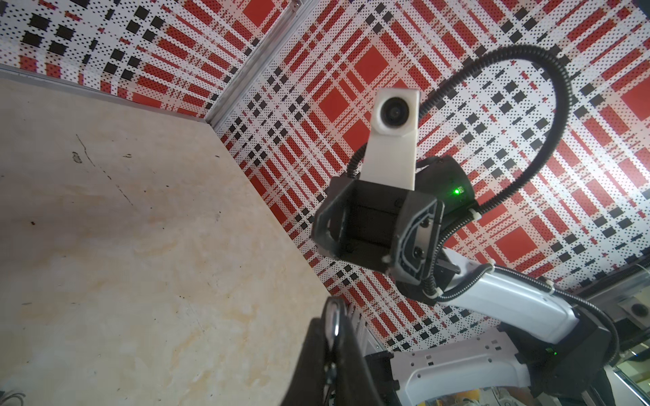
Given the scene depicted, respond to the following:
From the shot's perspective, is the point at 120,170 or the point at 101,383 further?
the point at 120,170

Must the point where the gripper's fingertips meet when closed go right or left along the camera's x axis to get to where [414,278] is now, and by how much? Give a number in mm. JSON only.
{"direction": "right", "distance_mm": 65}

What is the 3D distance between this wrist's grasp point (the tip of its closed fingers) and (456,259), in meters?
0.261

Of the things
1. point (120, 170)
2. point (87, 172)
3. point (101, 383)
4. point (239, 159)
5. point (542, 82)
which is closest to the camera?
point (101, 383)

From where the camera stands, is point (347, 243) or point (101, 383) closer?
point (347, 243)

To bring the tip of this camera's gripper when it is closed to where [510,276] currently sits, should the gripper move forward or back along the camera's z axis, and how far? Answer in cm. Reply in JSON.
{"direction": "forward", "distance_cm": 20.2}

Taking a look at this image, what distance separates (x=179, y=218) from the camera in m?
0.438

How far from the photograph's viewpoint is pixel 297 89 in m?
0.698

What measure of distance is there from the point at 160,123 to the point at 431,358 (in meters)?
0.732

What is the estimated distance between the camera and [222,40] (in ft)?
1.958

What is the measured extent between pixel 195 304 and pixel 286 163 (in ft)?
1.530

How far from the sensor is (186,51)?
563mm

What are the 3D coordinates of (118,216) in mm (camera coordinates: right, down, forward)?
(-329, 23, 355)

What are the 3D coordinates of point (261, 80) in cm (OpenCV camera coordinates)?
(-21.8, -35.7, 72.6)

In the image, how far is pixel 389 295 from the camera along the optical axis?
0.704 m

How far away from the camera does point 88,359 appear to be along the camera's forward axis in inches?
9.71

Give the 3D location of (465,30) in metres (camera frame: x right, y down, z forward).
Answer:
(0.334, -0.393, 0.564)

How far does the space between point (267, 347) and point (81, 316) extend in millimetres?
265

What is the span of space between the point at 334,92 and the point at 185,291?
0.582 m

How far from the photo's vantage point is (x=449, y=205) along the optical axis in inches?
9.77

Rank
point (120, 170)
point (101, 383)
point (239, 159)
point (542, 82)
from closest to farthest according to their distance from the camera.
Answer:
point (101, 383)
point (120, 170)
point (542, 82)
point (239, 159)

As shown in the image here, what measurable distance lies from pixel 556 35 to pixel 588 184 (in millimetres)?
330

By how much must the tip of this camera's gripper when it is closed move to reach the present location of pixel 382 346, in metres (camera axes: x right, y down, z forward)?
(0.165, 0.376, 0.623)

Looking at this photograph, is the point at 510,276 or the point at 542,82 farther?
the point at 542,82

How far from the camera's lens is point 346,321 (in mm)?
89

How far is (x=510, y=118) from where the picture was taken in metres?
0.563

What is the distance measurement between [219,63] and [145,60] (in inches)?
6.97
